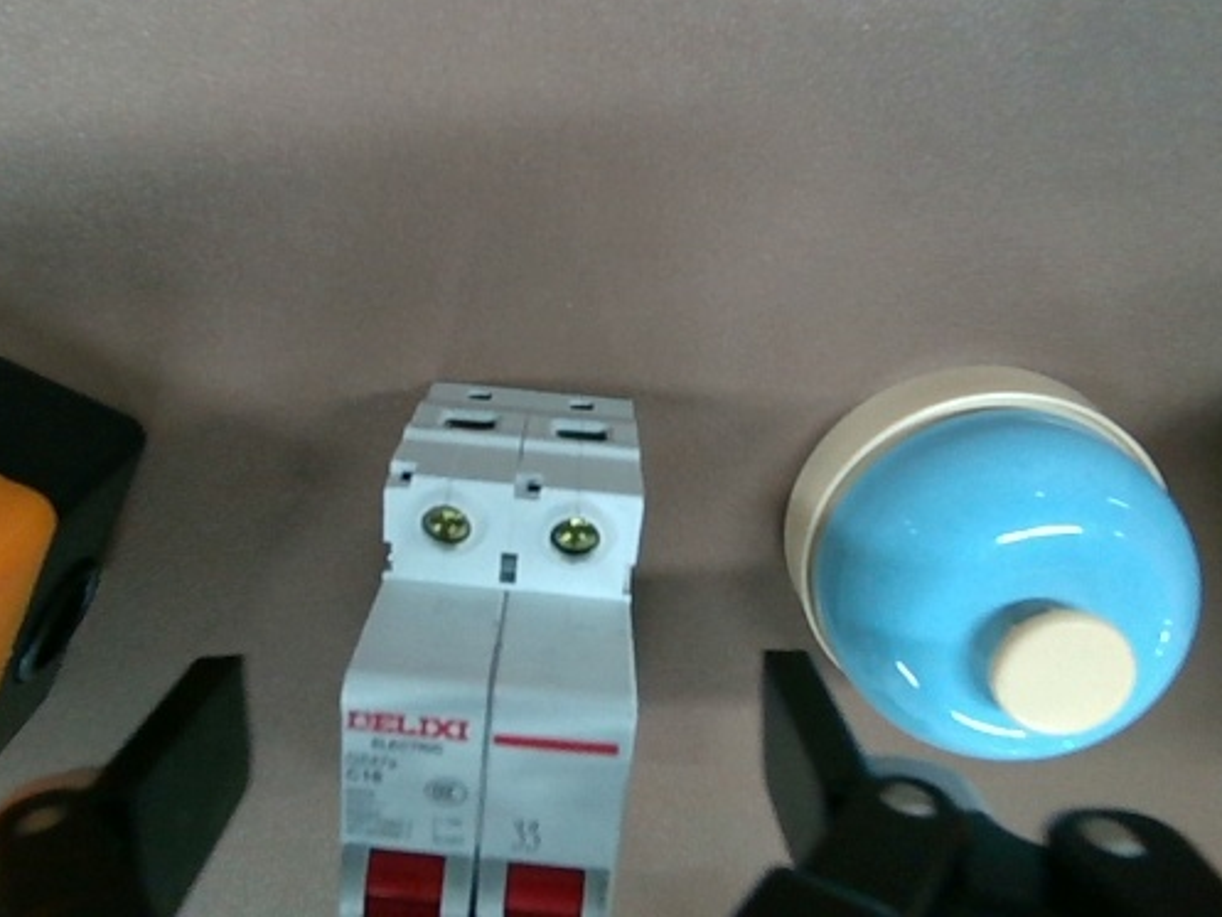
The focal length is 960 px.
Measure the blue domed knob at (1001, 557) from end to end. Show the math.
Physical size ≈ 6.0 cm
Endpoints: (863, 696), (1126, 433)
Size in pixels = √((1126 - 863)² + (696 - 433)²) = 372 px
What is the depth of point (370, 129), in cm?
15.7
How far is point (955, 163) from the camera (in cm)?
15.5
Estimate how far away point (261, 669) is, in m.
0.19
